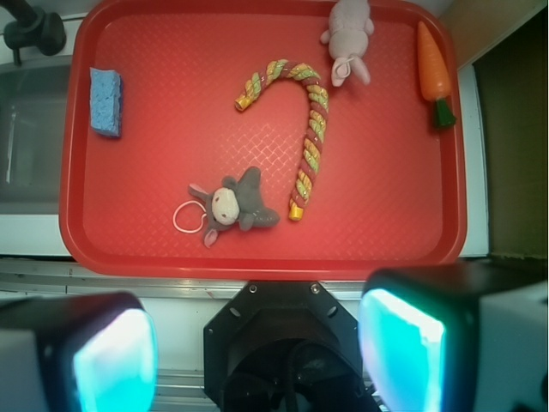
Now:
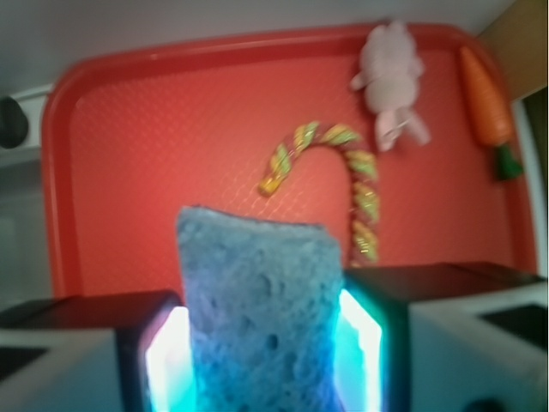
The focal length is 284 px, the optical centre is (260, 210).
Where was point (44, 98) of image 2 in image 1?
[82, 20]
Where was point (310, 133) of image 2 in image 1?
[279, 66]
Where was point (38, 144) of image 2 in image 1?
[70, 53]
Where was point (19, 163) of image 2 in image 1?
[53, 67]
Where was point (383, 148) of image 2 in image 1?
[335, 83]
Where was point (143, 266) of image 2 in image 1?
[136, 153]
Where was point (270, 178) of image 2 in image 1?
[243, 96]
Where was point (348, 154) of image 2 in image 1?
[308, 87]
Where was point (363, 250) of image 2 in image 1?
[308, 160]
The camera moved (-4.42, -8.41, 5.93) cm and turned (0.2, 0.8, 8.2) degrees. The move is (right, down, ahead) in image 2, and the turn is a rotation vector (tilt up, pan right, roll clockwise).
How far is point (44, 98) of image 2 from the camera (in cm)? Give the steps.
In image 1: (82, 20)
Lens distortion: too large to triangulate
Depth ≈ 24.0 cm
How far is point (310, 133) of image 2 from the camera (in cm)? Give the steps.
In image 1: (279, 66)
Lens distortion: small
With the camera's turn undone = (279, 66) rotated by (-0.2, -0.8, -8.2) degrees = (254, 66)
Parallax in y = 66 − 133 = -67 px
Pixels from centre = 66 − 210 = -144 px
Depth = (focal length × move down − pixels from centre × move ahead) / parallax = (284 × (-8.41) − (-144) × 5.93) / (-67) = (-2388.44 − (-853.92)) / (-67) = -1534.52 / (-67) = 22.9 cm
